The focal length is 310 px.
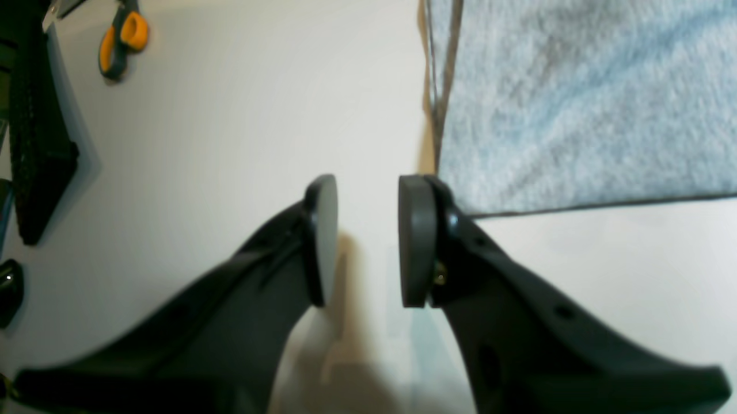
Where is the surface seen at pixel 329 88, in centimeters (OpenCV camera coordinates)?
(-3.1, -8.3, 21.4)

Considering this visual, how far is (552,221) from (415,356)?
0.092 m

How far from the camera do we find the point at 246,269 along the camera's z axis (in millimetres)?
71

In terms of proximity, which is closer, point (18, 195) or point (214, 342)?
point (214, 342)

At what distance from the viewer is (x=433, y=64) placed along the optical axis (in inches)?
7.07

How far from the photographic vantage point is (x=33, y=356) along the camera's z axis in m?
0.307

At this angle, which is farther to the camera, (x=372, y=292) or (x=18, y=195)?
(x=18, y=195)

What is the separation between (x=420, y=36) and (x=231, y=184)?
0.545ft

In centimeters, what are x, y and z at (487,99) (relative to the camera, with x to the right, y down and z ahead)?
(5.6, -5.5, 15.5)

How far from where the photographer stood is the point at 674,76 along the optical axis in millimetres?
127

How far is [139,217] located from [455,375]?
28.3 cm

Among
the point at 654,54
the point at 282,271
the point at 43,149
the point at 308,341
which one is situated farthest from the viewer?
the point at 43,149

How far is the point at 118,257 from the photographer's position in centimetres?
27.5

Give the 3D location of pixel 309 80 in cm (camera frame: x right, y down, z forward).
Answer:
(-4.6, -9.2, 22.2)

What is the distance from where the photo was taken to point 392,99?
0.621ft

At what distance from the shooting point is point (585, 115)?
138mm

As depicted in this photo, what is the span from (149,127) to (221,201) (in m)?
0.134

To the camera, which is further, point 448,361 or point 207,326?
point 448,361

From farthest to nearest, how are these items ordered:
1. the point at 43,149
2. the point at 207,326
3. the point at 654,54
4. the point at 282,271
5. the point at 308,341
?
the point at 43,149 > the point at 308,341 > the point at 654,54 > the point at 282,271 > the point at 207,326

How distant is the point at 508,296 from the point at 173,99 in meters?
0.328

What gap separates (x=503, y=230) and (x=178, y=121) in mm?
282

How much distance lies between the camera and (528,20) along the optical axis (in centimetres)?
16.0

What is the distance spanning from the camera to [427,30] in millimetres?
186
